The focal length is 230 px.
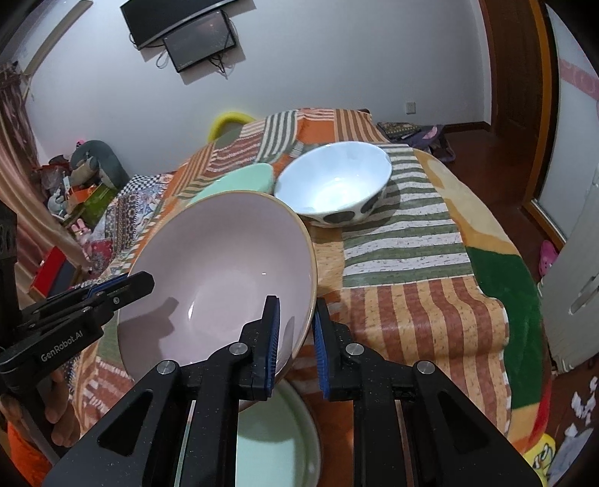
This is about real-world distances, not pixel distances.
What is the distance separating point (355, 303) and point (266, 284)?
78 mm

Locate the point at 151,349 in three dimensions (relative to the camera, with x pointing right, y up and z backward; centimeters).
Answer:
(-11.1, -7.9, -13.7)

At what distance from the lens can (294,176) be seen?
12.02 inches

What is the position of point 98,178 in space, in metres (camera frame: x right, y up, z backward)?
(-1.454, 0.487, -1.186)

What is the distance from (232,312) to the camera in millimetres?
170

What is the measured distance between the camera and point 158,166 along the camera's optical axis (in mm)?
1439

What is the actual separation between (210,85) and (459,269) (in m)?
1.550

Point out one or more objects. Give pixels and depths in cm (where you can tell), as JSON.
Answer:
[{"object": "dark screen", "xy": [200, 38]}, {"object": "pale green plate", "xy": [276, 447], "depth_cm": 13.2}, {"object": "white bowl", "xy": [333, 182], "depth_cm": 31.8}]

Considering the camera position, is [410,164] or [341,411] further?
[410,164]

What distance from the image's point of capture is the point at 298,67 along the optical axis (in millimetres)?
1137

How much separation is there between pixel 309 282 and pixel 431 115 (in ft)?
6.339

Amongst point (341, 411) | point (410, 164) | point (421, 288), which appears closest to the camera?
point (341, 411)

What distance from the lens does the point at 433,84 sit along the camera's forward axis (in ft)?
3.996

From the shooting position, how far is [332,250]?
0.243 m

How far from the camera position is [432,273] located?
18.7 centimetres

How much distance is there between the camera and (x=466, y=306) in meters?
0.138

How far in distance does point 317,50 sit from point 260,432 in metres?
1.621
